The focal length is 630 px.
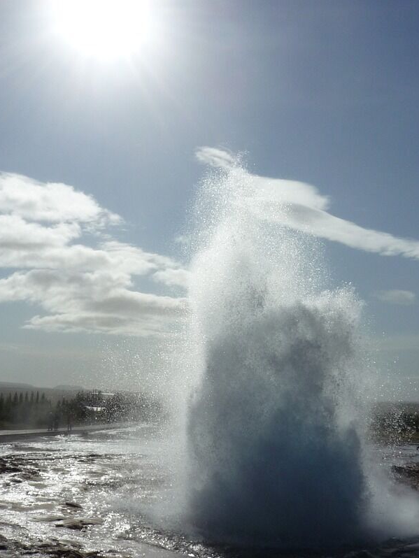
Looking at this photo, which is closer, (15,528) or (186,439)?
(15,528)

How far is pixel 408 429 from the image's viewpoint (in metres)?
52.3

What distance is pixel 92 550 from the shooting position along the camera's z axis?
29.8 feet

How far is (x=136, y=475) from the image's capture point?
1843 centimetres

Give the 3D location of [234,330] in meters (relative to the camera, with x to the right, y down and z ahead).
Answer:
(0.54, 1.14, 13.63)

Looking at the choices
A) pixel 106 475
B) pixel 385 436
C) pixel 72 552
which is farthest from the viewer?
pixel 385 436

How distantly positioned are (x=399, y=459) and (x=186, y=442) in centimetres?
1748

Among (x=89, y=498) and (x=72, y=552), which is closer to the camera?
(x=72, y=552)

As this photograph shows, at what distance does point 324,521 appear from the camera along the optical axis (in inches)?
439

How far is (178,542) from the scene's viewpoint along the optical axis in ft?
32.2

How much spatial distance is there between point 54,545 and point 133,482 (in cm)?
781

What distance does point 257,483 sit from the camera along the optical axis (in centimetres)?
1164

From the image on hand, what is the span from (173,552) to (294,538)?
237 centimetres

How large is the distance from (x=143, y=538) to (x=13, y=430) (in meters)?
31.5

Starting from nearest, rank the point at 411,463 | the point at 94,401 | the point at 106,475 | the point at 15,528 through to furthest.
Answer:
the point at 15,528 → the point at 106,475 → the point at 411,463 → the point at 94,401

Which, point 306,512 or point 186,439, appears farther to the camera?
point 186,439

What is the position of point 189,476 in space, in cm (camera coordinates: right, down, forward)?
(-42, 414, 1305)

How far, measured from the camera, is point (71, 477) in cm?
1763

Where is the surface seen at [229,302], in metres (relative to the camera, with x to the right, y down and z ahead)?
(0.44, 0.56, 14.28)

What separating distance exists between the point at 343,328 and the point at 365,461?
2921 mm

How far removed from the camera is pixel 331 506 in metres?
11.4

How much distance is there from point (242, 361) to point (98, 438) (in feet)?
81.2

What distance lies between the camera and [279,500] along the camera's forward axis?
450 inches
